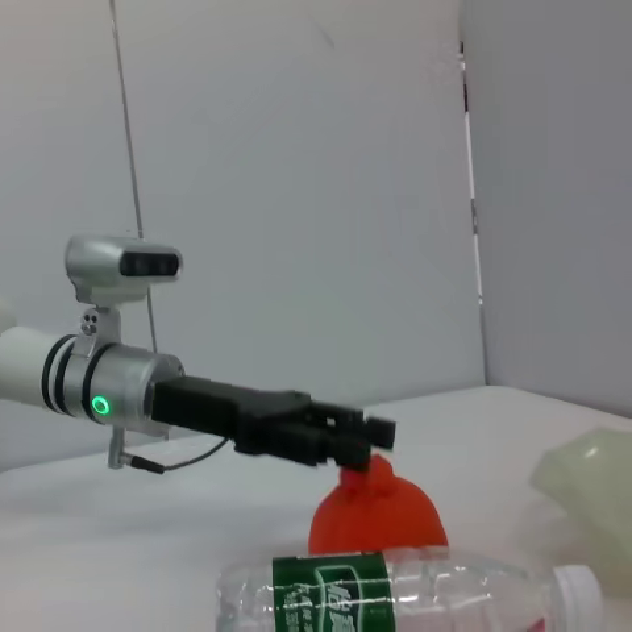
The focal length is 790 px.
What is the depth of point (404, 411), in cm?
91.1
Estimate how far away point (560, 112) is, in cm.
82.0
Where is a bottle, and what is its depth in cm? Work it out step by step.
Position in the image: (437, 589)
Edge pixels: (217, 589), (599, 589)
Apparent size = 599 - 217 = 382 px
Physical size ≈ 17.7 cm
Distance from the camera = focal length × physical size / apparent size = 790 × 17.7 / 382 = 36.6 cm
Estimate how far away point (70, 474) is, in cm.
80.1
